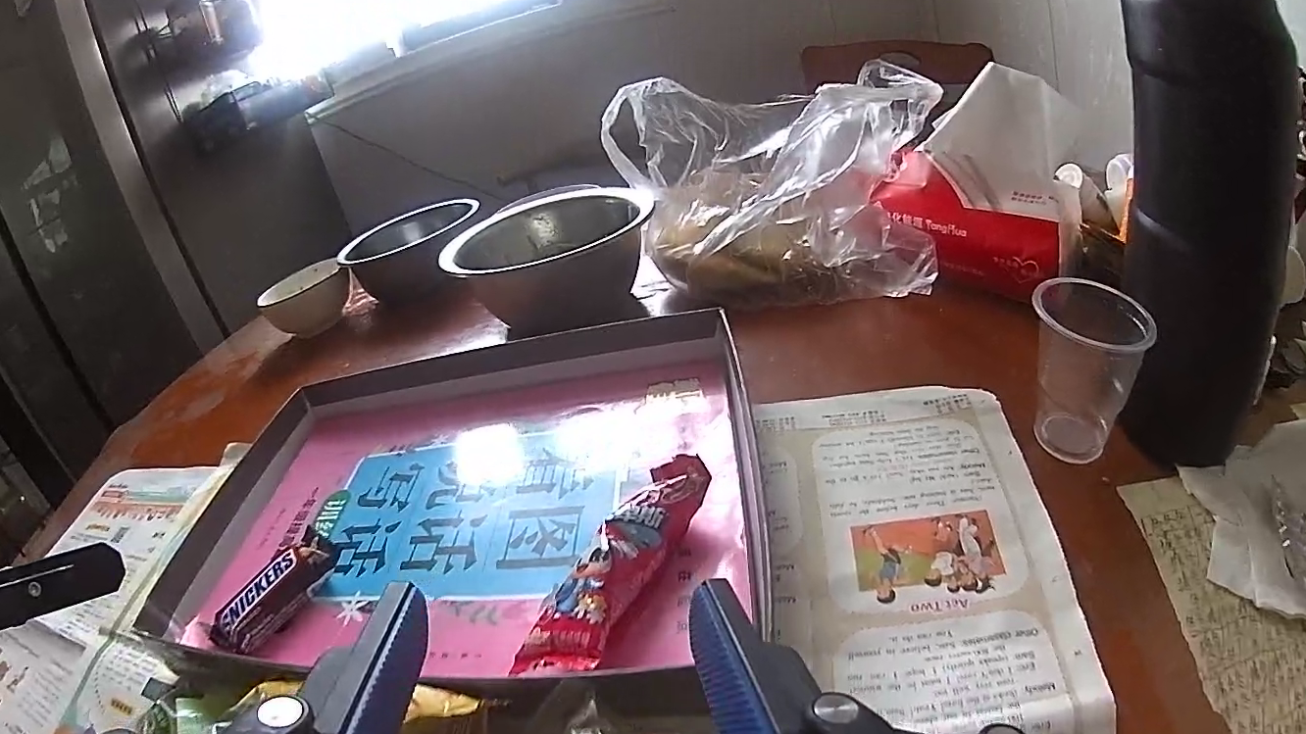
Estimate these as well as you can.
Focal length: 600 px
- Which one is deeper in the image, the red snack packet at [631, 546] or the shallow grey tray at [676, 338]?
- The shallow grey tray
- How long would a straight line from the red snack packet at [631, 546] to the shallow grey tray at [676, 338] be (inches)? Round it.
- Roughly 7 inches
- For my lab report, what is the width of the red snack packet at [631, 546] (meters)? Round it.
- Roughly 0.03 meters
